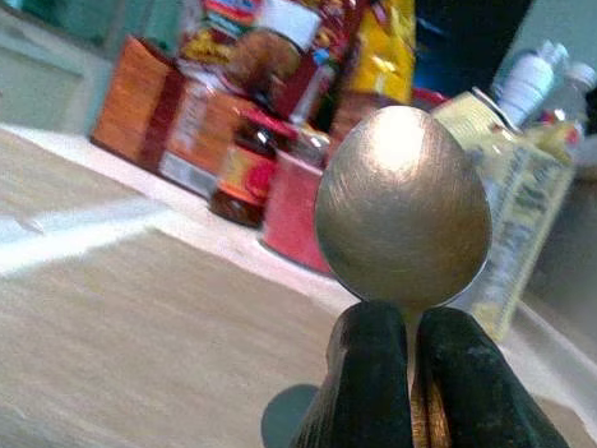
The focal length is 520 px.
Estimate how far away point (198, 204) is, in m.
0.527
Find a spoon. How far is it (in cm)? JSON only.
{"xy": [402, 207], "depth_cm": 12.3}
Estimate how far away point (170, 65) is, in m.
0.545
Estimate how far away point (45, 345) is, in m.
0.170
